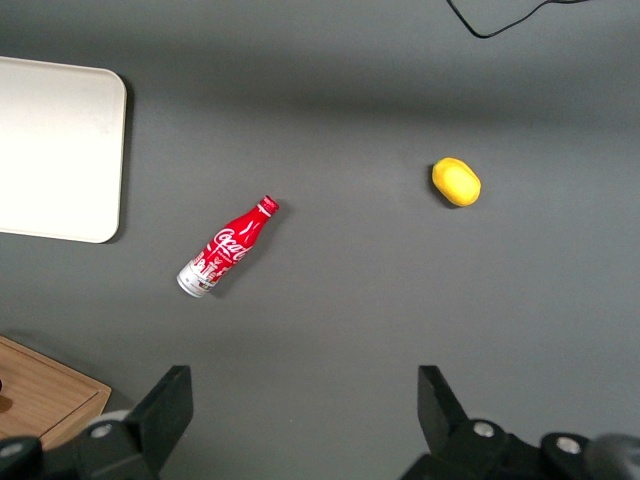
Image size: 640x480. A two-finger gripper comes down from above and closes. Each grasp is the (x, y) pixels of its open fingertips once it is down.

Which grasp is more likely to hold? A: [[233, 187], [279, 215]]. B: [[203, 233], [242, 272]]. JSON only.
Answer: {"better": "B", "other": "off_balance"}

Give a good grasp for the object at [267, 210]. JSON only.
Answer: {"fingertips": [[216, 227], [249, 259]]}

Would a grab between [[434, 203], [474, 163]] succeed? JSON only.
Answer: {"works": true}

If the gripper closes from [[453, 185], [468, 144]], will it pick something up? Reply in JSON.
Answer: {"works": false, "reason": "finger_hits_object"}

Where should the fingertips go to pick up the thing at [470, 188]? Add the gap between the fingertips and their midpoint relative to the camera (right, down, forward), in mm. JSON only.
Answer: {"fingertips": [[431, 199], [474, 164]], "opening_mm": 86, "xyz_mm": [203, -92, 609]}

